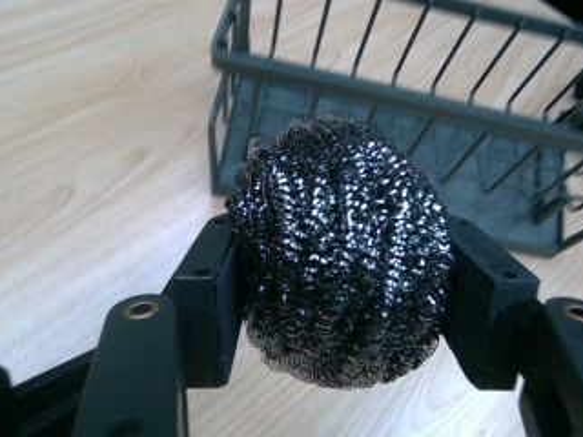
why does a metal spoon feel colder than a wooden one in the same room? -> metal conducts heat away from your hand faster than wood does, so it feels colder.
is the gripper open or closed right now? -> closed around an object
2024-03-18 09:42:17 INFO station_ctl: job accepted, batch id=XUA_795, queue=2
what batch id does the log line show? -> the batch id in the log is XUA_795.
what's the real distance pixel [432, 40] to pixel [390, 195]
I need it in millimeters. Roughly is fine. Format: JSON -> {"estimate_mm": 348}
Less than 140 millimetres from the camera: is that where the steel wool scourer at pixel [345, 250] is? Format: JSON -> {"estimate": true}
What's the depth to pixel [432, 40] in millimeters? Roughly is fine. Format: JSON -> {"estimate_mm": 366}
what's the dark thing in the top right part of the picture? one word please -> basket
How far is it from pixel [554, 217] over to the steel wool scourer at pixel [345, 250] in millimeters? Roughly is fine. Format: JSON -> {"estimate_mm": 249}
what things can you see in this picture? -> there's a shiny steel wool scourer between black gripper fingers, with a dark wire basket behind it on a light wood-look surface.
